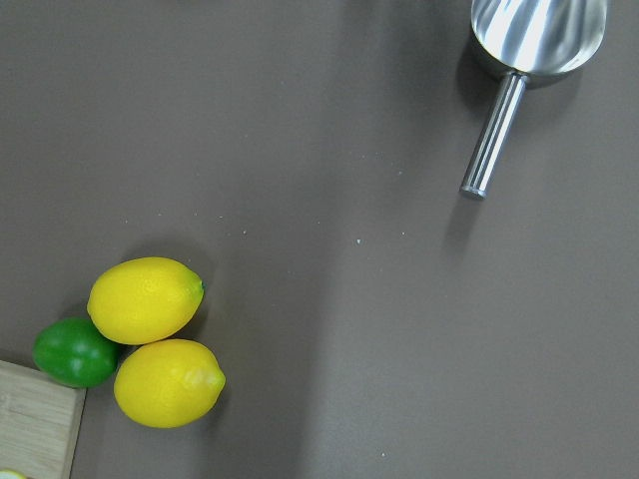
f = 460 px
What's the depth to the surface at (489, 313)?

approximately 36.9 centimetres

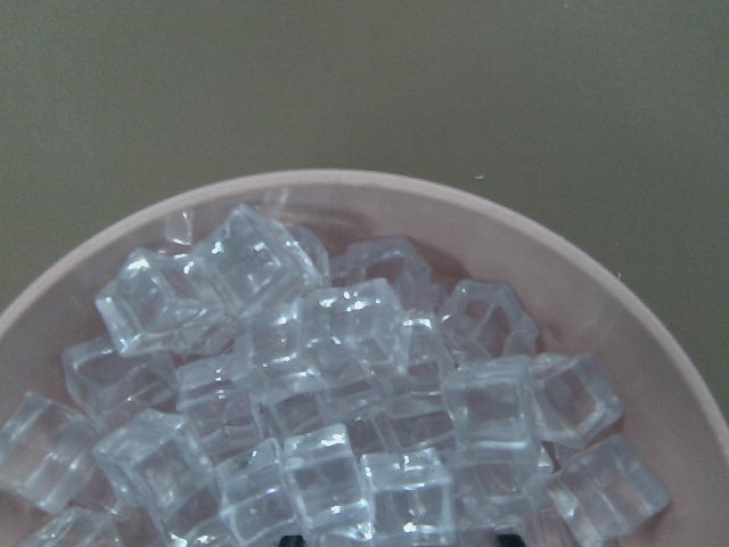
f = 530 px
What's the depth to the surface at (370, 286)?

approximately 15.1 centimetres

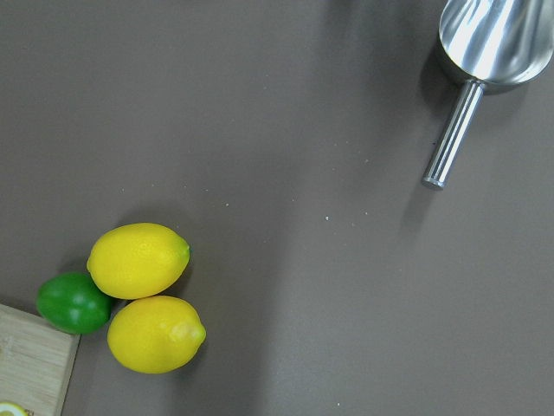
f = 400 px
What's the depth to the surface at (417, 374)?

approximately 36.9 centimetres

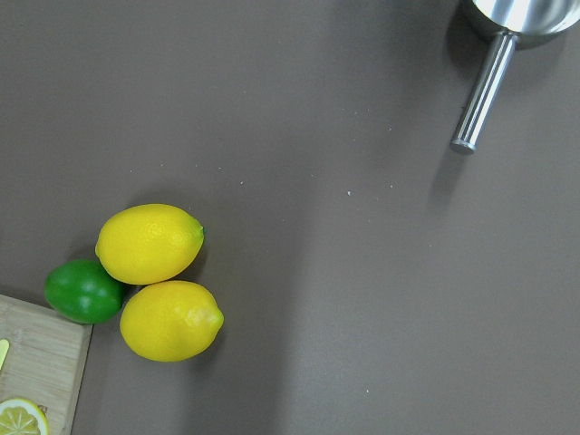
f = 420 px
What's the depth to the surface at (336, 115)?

approximately 37.2 centimetres

